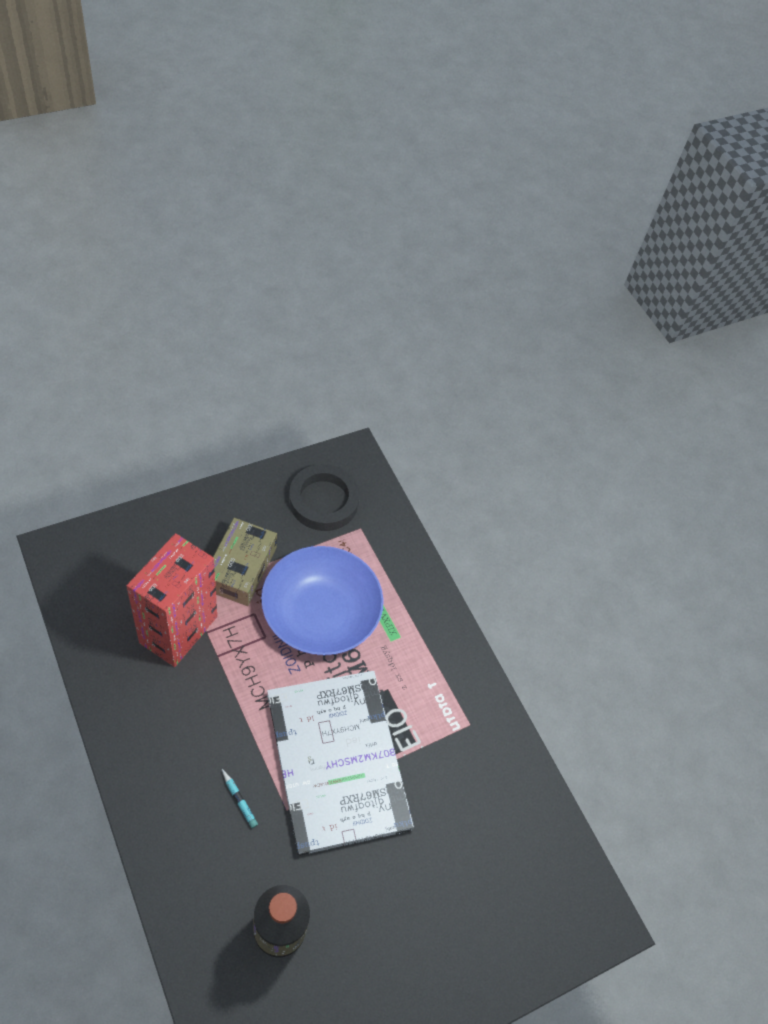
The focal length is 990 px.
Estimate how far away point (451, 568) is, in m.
2.258
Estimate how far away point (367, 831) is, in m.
1.278
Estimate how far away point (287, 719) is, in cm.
134.6
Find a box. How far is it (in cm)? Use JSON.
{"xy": [174, 599], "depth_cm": 124.9}
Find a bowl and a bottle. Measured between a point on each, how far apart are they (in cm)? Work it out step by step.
Bowl: pixel (322, 600), depth: about 146.3 cm
Bottle: pixel (281, 920), depth: about 109.5 cm
Gap in the image plane: about 32.3 cm
Depth gap = 146.3 - 109.5 = 36.8 cm
Straight-line distance = sqrt(gap in the image plane^2 + depth gap^2) = sqrt(32.3^2 + 36.8^2) = 49.0 cm
